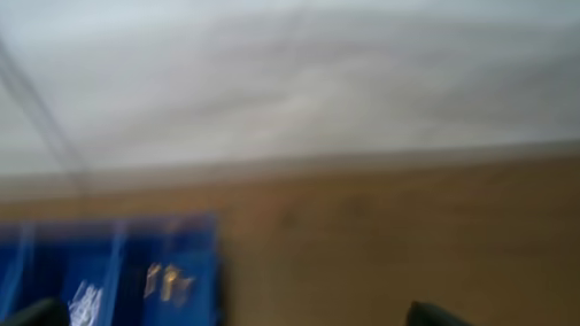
What's the lateral misalignment of the blue plastic three-compartment tray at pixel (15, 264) relative to the jaws?
Left by 225 mm.
What's the along-axis gap between the gripper tips and the blue plastic three-compartment tray?
Around 209 mm.
